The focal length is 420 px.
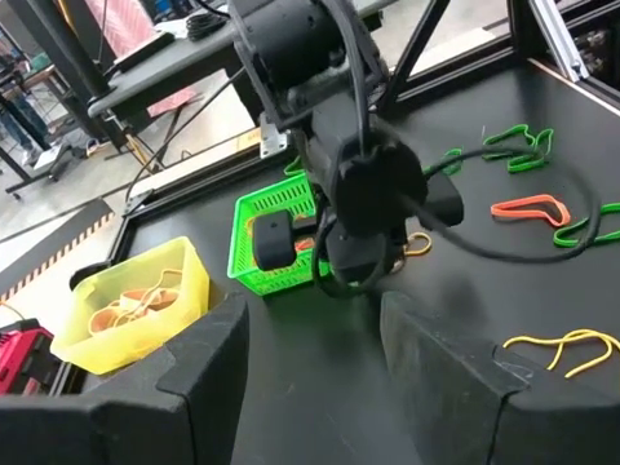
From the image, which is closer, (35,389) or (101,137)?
(35,389)

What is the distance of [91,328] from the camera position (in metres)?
0.534

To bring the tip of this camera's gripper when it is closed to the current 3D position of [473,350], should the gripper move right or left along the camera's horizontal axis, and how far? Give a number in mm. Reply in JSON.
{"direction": "right", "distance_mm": 26}

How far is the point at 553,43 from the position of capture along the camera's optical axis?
0.590 metres

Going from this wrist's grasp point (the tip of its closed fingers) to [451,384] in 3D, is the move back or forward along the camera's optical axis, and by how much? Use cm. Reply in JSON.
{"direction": "back", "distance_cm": 3.7}

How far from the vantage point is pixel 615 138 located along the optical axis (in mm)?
468

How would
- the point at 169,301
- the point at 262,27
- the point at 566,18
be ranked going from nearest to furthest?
the point at 262,27
the point at 169,301
the point at 566,18

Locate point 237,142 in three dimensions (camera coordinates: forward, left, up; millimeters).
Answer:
(835, 148, 180)

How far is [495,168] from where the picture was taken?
0.507 m

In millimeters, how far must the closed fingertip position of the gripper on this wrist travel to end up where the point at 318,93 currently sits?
200

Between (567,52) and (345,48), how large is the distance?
0.452 m

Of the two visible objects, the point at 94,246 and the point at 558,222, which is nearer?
the point at 558,222

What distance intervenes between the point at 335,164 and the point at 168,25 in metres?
1.221

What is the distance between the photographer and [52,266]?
274.4 centimetres

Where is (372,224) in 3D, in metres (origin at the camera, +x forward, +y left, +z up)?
(0.270, -0.039, 0.005)

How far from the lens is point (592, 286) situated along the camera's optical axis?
0.360 metres

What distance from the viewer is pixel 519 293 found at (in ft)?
1.244

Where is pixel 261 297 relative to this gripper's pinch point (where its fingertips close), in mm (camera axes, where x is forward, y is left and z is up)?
(390, 61, -58)

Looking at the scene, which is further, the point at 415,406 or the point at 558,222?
the point at 558,222

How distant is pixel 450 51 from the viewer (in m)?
0.757

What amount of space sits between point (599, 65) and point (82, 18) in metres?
3.483

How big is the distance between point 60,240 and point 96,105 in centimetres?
246.2

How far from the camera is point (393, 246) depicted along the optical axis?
0.316m

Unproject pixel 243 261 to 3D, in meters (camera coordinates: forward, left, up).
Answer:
(0.493, 0.080, -0.035)

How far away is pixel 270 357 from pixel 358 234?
0.709ft

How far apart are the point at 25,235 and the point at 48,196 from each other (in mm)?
605

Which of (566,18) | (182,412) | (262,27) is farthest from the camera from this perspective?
(566,18)
